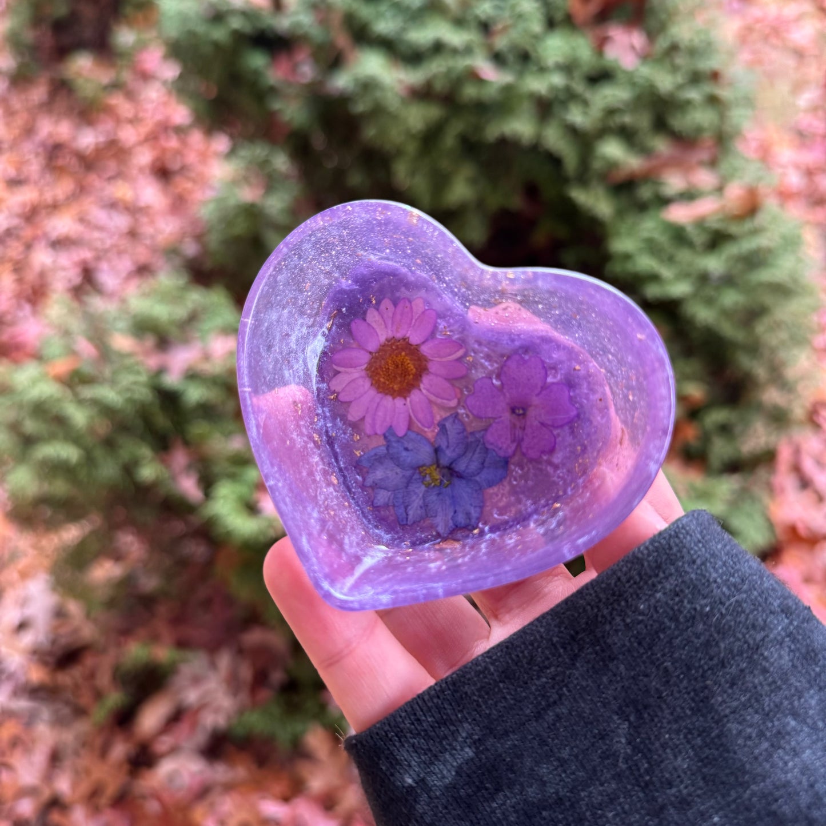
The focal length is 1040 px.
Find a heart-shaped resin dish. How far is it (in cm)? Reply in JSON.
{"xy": [443, 408], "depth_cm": 23.7}
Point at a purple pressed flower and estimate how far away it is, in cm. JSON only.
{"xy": [434, 476], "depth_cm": 23.5}
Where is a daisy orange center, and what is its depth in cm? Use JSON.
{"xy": [396, 367], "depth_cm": 23.6}
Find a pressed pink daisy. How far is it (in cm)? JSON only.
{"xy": [397, 367], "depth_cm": 23.6}
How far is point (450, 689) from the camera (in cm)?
20.5
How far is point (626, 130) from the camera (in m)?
0.27
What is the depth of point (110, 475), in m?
0.26
